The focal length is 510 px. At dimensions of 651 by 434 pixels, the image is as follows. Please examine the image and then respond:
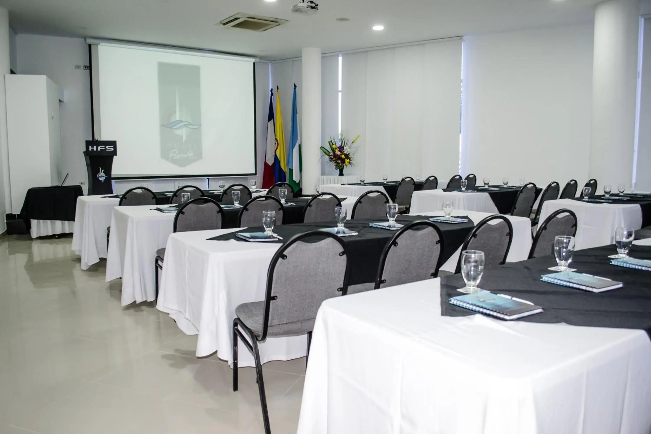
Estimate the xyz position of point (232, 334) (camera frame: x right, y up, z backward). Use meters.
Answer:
(-0.47, -0.60, -2.62)

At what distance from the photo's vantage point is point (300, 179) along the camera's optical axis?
1214 cm

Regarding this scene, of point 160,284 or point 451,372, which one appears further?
point 160,284

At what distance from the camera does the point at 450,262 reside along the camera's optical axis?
3.65 metres

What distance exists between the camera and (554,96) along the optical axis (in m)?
8.80

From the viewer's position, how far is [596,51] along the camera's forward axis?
7418 millimetres

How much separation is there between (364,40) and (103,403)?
8711mm

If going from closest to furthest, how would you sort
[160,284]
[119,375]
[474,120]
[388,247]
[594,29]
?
[388,247] → [119,375] → [160,284] → [594,29] → [474,120]

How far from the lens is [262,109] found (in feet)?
40.4

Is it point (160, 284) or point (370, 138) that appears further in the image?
point (370, 138)

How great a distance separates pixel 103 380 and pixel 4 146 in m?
6.54

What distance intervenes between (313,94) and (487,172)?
3820 millimetres

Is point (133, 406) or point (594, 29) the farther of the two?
point (594, 29)

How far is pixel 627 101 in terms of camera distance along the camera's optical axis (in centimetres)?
727

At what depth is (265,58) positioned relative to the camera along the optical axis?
12.0m

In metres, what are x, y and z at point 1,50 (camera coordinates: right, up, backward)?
(-4.90, 2.52, -7.73)

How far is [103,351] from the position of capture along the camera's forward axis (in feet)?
10.8

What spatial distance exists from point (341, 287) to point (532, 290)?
36.4 inches

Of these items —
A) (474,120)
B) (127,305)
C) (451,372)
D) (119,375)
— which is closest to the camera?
(451,372)

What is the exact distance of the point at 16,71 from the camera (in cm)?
917

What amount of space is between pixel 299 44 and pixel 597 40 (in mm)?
5372

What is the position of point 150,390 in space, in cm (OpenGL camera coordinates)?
(-94, -94, -276)

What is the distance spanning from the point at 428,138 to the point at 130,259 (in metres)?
7.41
